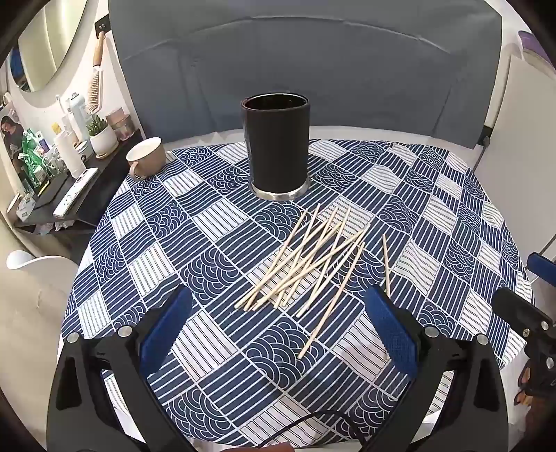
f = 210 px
Q: If the tan cup at (145, 157) were nudged slightly leftward in the image, would it get farther sideways from the dark metal cup at (275, 118)?
A: yes
Q: To correct an aim that landed on the tan cup at (145, 157) when the dark metal cup at (275, 118) was the target, which way in the image should it move, left or right?
A: right
